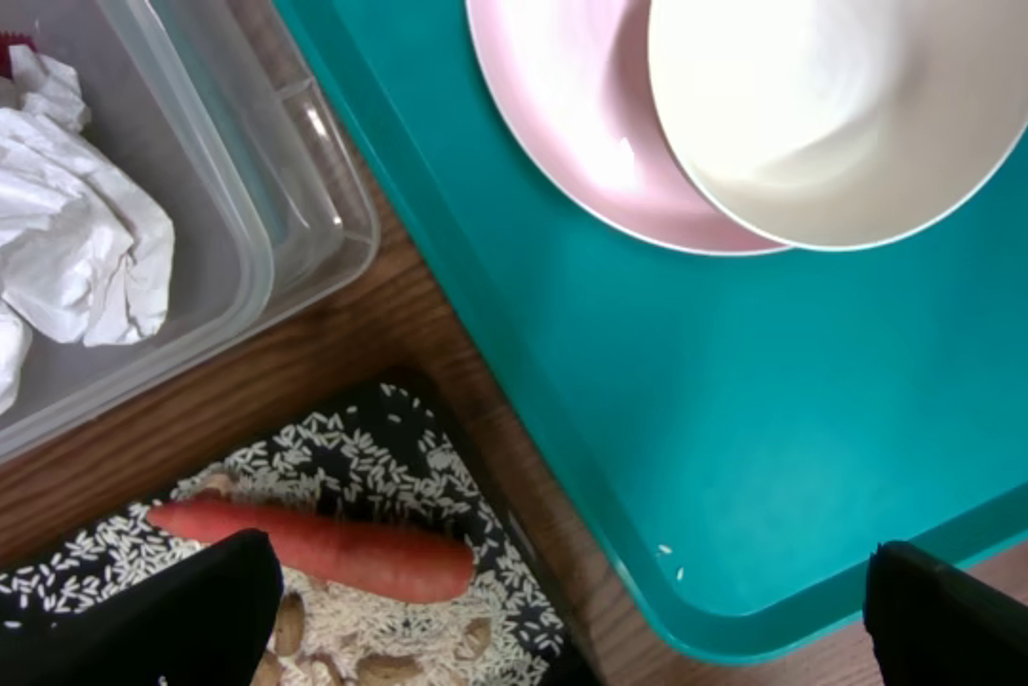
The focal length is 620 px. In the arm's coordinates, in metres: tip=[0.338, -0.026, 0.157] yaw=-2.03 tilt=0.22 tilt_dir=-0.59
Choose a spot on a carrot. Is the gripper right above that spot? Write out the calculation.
Carrot: pixel (402, 563)
Spot straight below the gripper: (562, 334)
Gap right in the image ≈ -0.064 m
Gap up in the image ≈ -0.087 m
Image right, in the arm's axes = (cos(yaw), sin(yaw)) = (cos(-2.03), sin(-2.03)) = (-0.443, -0.896)
Image up, in the arm's axes = (-sin(yaw), cos(yaw)) = (0.896, -0.443)
Move = gap right × image right + gap up × image up = -0.064 × (-0.443, -0.896) + (-0.087) × (0.896, -0.443) = (-0.050, 0.096) m
Goal = tip + move = (0.338, -0.026) + (-0.050, 0.096) = (0.288, 0.070) m
Length of the move = √((-0.050)² + 0.096²) = 0.108 m
Lined up (within 0.02 m)? 0.108 ≥ 0.02, so no
